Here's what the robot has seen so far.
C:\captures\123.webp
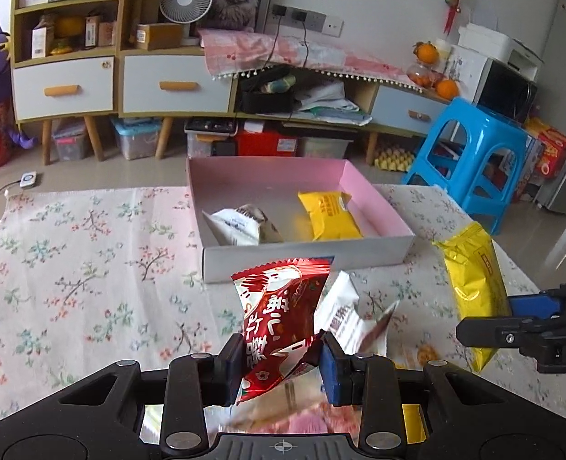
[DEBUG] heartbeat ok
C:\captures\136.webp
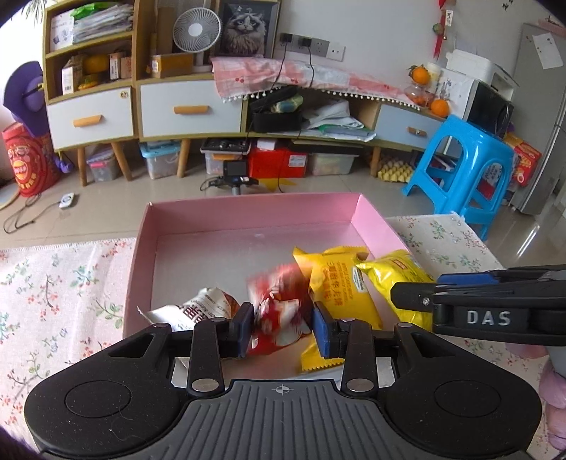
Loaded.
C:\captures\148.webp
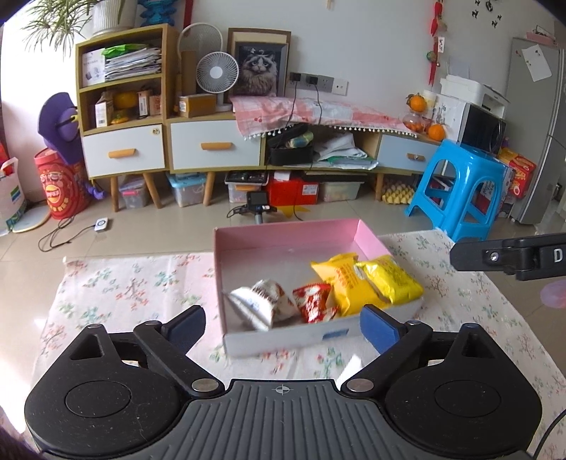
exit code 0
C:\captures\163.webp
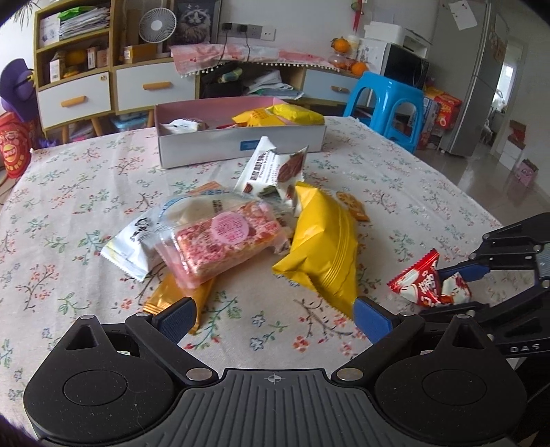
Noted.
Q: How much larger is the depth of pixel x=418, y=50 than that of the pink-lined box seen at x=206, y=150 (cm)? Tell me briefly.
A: 86.4cm farther.
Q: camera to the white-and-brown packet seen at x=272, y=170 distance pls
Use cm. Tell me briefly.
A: Roughly 24.6cm from the viewpoint.
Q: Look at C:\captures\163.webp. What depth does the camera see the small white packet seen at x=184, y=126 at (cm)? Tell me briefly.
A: 32.0cm or so.
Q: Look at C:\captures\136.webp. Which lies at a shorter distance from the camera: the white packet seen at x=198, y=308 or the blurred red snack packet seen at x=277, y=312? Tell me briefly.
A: The blurred red snack packet is in front.
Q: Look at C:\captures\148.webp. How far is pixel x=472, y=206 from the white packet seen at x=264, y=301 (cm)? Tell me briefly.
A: 137.2cm
